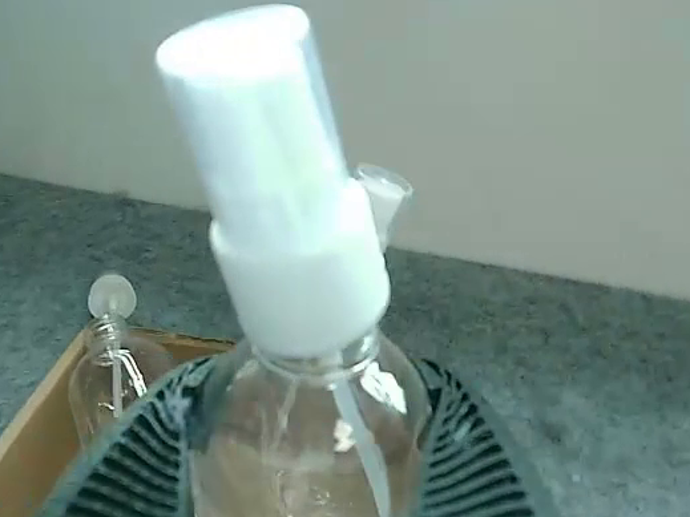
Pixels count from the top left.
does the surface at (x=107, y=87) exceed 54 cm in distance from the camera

Nope

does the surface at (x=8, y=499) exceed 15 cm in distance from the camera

Yep

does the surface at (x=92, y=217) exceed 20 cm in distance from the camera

Yep

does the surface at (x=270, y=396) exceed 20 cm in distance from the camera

Nope

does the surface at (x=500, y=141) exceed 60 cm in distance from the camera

Nope

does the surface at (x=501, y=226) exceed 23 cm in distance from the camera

Yep

